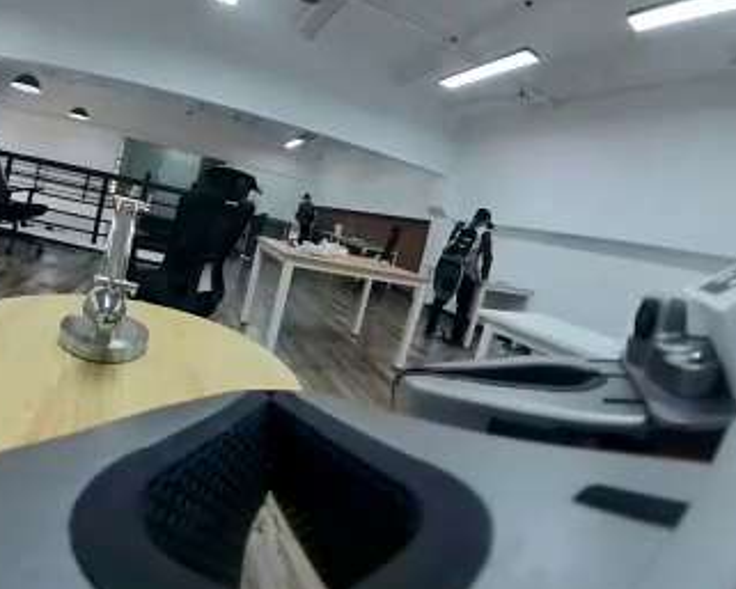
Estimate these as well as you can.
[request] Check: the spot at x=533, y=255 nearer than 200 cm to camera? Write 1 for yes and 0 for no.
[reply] 0
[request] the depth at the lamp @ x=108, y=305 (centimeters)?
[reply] roughly 35.9 cm
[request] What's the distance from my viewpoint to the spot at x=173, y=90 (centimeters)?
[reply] roughly 309.4 cm
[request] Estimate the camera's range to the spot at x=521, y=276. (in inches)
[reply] roughly 178.4 in
